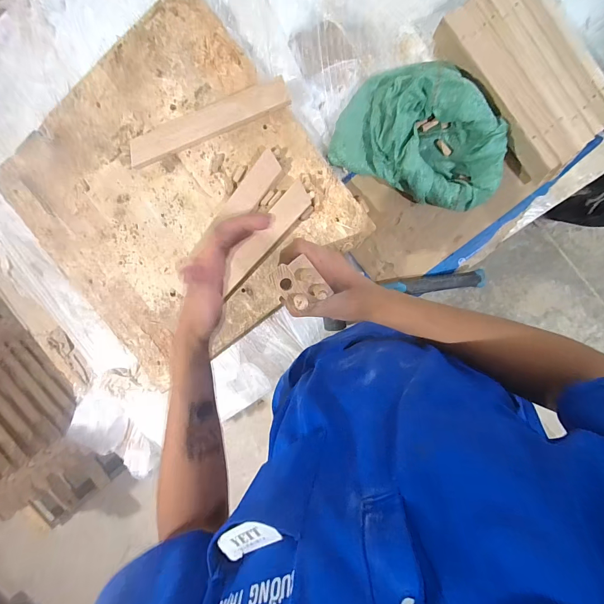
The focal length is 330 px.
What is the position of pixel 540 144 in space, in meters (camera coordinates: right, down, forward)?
(0.417, -0.276, 0.569)

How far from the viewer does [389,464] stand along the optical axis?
9.26 inches

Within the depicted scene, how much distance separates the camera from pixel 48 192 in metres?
0.694

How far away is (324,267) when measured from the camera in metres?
0.382

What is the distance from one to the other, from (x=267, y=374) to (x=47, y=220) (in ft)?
1.914

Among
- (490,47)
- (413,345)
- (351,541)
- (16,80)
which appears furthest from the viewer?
(16,80)

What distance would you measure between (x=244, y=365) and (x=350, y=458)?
512 millimetres

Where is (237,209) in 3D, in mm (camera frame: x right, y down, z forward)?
(-127, -185, 650)

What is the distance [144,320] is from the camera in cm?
72.0

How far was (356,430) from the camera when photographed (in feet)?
0.945

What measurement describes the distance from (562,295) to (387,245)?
3.863 feet

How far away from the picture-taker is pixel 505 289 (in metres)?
1.398

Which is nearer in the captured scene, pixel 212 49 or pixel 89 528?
pixel 212 49

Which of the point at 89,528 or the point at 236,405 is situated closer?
the point at 236,405

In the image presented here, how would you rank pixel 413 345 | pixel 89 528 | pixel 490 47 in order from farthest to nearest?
pixel 89 528 > pixel 490 47 > pixel 413 345

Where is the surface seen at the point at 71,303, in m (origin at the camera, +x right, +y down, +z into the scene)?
(-0.532, 0.003, 0.757)

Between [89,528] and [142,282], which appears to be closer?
[142,282]

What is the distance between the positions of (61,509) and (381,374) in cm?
227.3

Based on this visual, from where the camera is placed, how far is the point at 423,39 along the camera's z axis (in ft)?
2.054

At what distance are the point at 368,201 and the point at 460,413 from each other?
49.6 cm

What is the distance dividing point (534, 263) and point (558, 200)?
2.890ft

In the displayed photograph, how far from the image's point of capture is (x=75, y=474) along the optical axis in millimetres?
1767

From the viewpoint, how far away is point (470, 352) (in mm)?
377
